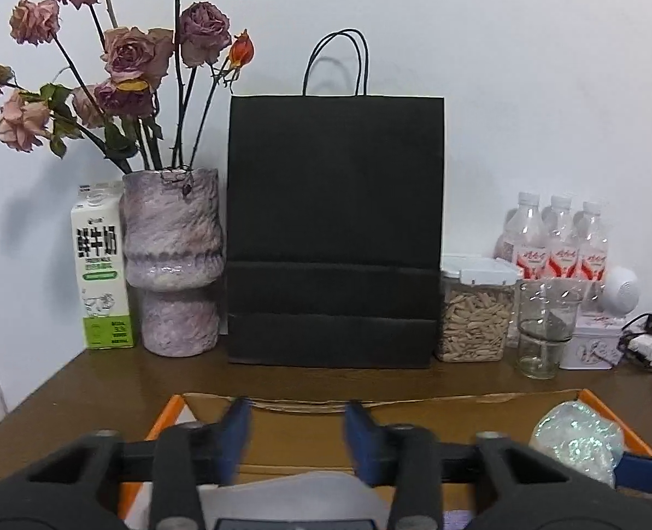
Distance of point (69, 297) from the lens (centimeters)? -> 61.1 cm.
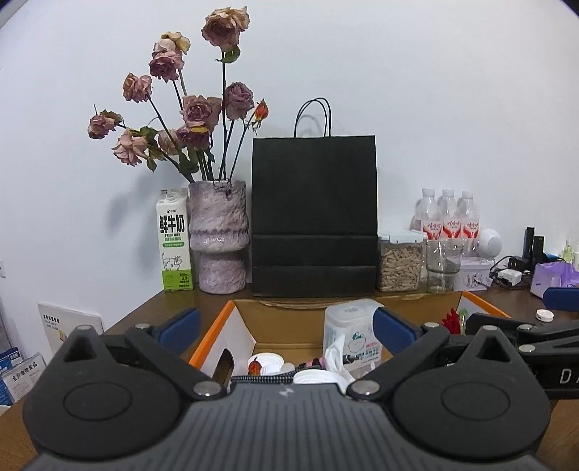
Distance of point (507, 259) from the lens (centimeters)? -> 61.8 cm.
